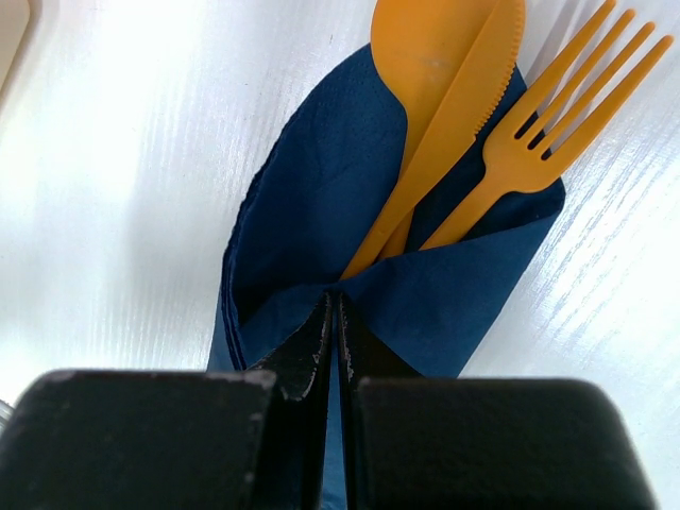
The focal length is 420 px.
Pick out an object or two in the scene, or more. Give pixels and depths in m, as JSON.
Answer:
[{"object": "fork", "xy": [514, 162], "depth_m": 0.115}, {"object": "knife", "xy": [457, 129], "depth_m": 0.113}, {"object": "navy paper napkin", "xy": [307, 181], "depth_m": 0.142}, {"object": "spoon", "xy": [425, 43], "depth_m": 0.113}]

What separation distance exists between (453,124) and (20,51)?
179 millimetres

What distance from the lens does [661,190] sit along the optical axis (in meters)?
0.11

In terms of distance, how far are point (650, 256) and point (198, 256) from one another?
6.29 inches

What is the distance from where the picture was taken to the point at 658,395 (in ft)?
0.43

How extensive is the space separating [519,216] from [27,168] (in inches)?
8.36

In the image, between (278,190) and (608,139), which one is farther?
(278,190)

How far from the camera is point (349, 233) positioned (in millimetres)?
143

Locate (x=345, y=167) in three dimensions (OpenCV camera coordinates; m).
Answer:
(0.001, -0.029, 0.136)

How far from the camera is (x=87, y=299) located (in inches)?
8.16

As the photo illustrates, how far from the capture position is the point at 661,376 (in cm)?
12.9

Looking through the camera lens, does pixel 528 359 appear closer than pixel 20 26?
Yes

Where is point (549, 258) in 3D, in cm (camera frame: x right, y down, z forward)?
(6.5, 0.1, 12.9)

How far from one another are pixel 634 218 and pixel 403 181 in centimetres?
6.7

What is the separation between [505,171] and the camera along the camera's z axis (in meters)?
0.12

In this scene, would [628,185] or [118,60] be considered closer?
[628,185]

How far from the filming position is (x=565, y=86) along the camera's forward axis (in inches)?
4.28

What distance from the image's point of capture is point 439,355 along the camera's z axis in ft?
0.47
